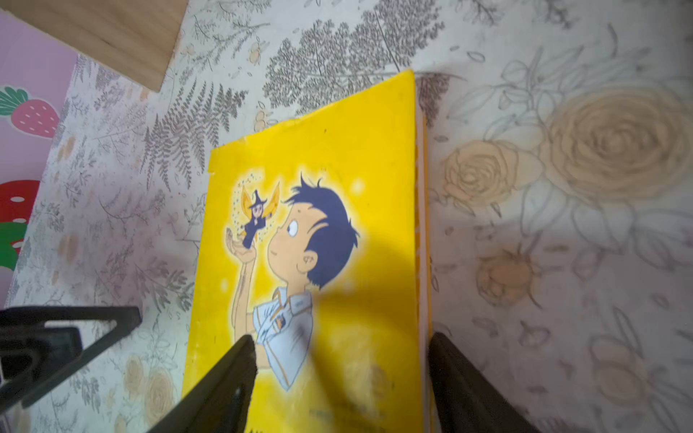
### Is pixel 306,110 more remote from the camera than pixel 557,410?
yep

### distance camera pixel 368,156
around 3.9 inches

### What depth does the camera see pixel 194,351 at?
around 5.5 inches

### What is the depth value of pixel 535,300?
around 3.3 inches

### For this image, determine the depth of pixel 355,212.
around 3.9 inches

### Given 2 inches, is pixel 360,370 nearer the camera than that?
nope

### Distance between pixel 360,370 and pixel 306,110 please
around 5.3 inches

